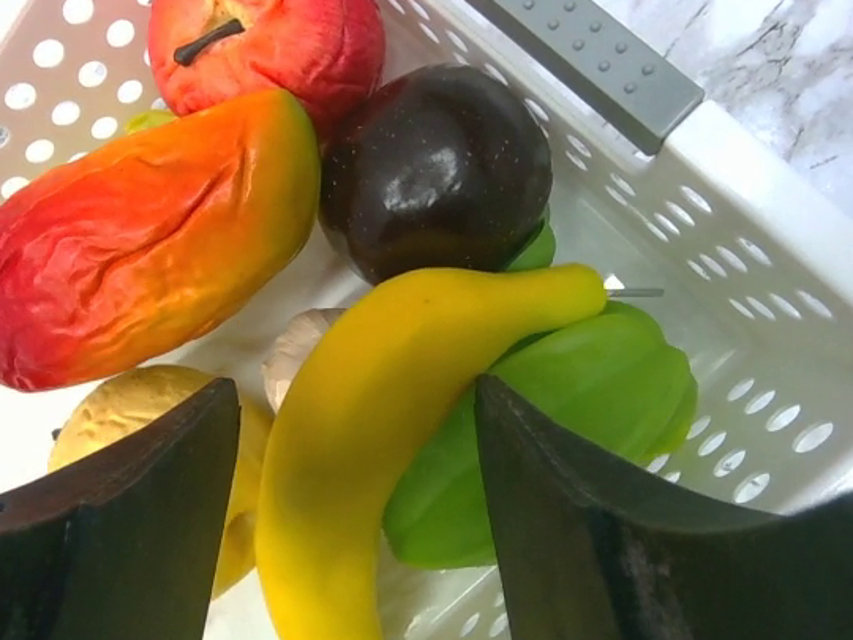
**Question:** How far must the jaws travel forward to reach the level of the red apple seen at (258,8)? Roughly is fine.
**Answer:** 8 centimetres

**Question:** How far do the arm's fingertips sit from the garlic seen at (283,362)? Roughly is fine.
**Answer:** 4 centimetres

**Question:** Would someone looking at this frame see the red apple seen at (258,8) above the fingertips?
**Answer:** Yes

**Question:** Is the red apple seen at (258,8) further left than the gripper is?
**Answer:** Yes

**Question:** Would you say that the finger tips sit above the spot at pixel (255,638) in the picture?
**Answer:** Yes

